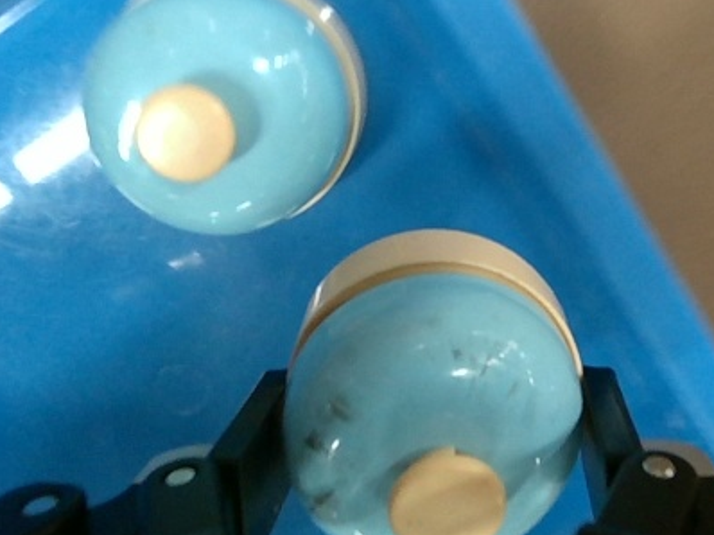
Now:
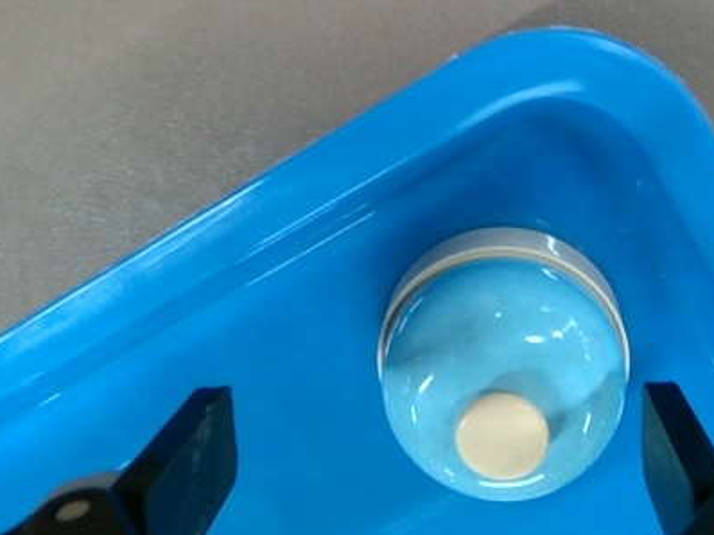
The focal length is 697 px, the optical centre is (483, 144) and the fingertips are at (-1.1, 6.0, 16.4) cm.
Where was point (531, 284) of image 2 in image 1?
[258, 9]
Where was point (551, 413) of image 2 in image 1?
[244, 127]
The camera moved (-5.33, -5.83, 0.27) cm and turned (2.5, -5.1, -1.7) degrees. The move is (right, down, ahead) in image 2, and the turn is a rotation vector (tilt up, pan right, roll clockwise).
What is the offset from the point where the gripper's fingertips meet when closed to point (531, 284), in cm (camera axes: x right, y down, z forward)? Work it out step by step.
In image 1: (258, 9)
Lens distortion: small
Corrected for the turn = (258, 9) rotated by (-2.5, 5.1, 1.7) degrees = (330, 38)
Disparity in y = 38 - 284 = -246 px
Pixels from centre = 38 - 144 = -106 px
Depth = (focal length * move down - pixels from centre * move ahead) / disparity = (697 * (-5.83) - (-106) * 0.27) / (-246) = (-4063.51 - (-28.62)) / (-246) = -4034.89 / (-246) = 16.4 cm
Right of the camera = (x - centre x) * depth / focal length = (531 - 483) * 16.4 / 697 = 1.1 cm
Down from the camera = (y - centre y) * depth / focal length = (284 - 144) * 16.4 / 697 = 3.3 cm
From the fingertips = (right, down, depth) - fingertips = (1.1, 3.3, 16.4) - (-1.1, 6.0, 16.4) = (2.2, -2.7, 0.0) cm
Between the fingers? no
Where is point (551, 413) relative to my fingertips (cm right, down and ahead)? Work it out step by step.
In image 1: (244, 127)
Lens distortion: small
Corrected for the turn = (244, 127) rotated by (-2.5, 5.1, 1.7) degrees = (312, 151)
Disparity in y = 151 - 413 = -262 px
Pixels from centre = 151 - 144 = 7 px
Depth = (focal length * move down - pixels from centre * move ahead) / disparity = (697 * (-5.83) - 7 * 0.27) / (-262) = (-4063.51 - 1.89) / (-262) = -4065.4 / (-262) = 15.5 cm
Right of the camera = (x - centre x) * depth / focal length = (551 - 483) * 15.5 / 697 = 1.5 cm
Down from the camera = (y - centre y) * depth / focal length = (413 - 144) * 15.5 / 697 = 6.0 cm
From the fingertips = (right, down, depth) - fingertips = (1.5, 6.0, 15.5) - (-1.1, 6.0, 16.4) = (2.6, 0.0, -0.9) cm
Between the fingers? maybe
